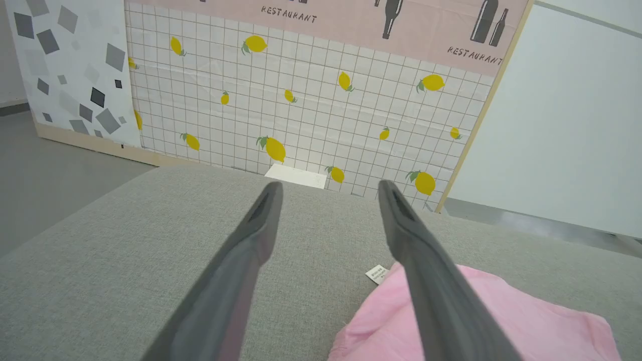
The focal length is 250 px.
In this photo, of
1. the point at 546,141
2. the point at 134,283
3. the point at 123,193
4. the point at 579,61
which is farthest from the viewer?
the point at 546,141

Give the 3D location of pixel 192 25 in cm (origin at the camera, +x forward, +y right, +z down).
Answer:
(79.1, -42.1, -48.0)

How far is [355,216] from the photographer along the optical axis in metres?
0.381

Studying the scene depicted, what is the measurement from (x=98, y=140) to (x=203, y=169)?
990 millimetres

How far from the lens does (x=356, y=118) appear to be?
0.859 meters

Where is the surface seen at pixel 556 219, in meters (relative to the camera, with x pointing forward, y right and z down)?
(1.111, 1.130, 0.236)

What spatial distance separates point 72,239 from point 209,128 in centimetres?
74.5

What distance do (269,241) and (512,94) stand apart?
1166 millimetres

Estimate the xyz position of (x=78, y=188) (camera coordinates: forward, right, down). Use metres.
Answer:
(0.871, -0.900, 0.069)

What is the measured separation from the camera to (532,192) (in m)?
1.069

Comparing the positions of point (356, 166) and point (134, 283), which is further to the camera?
point (356, 166)

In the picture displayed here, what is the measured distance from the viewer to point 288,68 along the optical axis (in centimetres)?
81.5

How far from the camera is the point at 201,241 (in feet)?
0.931

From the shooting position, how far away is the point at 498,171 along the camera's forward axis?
1.048 metres

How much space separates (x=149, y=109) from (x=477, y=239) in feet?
3.738

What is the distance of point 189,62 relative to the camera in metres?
0.846

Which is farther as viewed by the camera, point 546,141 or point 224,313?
point 546,141

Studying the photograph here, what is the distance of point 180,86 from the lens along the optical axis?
0.889m

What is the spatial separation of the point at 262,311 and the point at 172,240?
14.0cm

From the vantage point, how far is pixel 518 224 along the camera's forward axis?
1.138 meters

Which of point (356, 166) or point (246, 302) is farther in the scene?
point (356, 166)

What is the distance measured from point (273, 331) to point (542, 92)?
47.54 inches

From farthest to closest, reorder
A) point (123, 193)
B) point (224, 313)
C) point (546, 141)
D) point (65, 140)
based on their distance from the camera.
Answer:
point (65, 140), point (546, 141), point (123, 193), point (224, 313)
